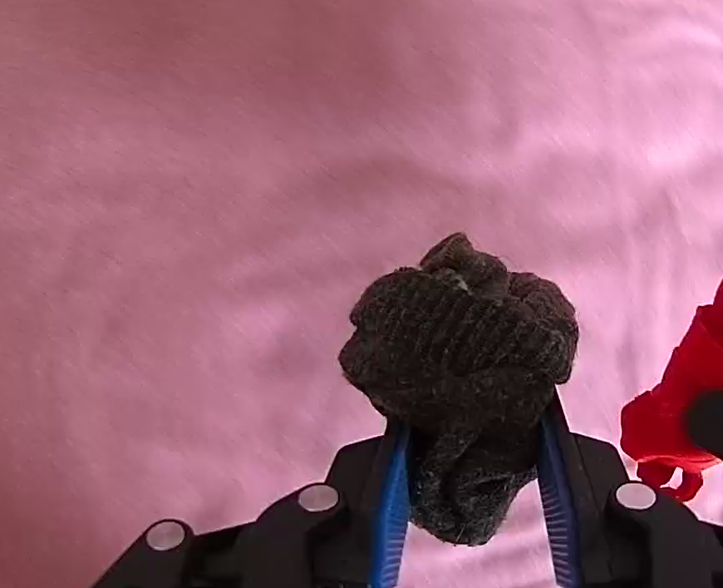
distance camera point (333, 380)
206mm
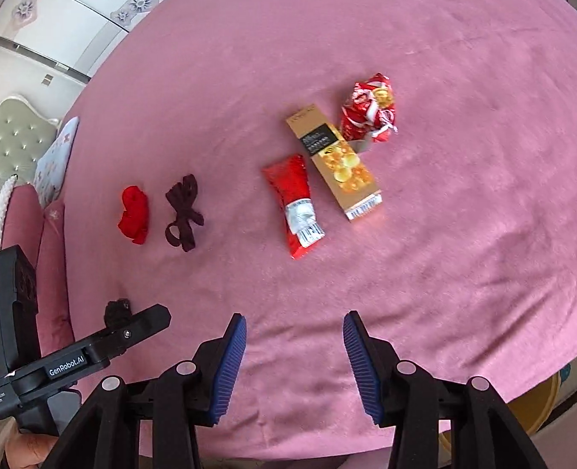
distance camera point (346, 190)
208mm
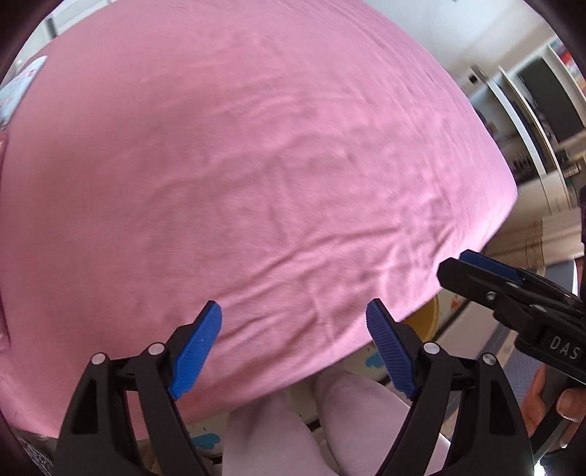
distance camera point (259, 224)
285mm
